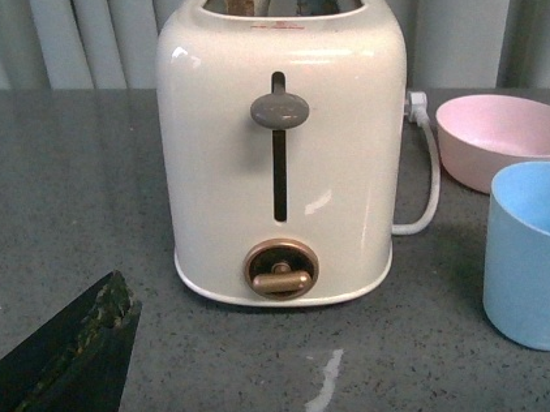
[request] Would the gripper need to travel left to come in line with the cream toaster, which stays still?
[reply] Yep
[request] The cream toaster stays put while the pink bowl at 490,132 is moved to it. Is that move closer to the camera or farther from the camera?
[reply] Closer
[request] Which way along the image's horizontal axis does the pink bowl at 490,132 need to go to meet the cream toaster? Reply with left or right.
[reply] Left
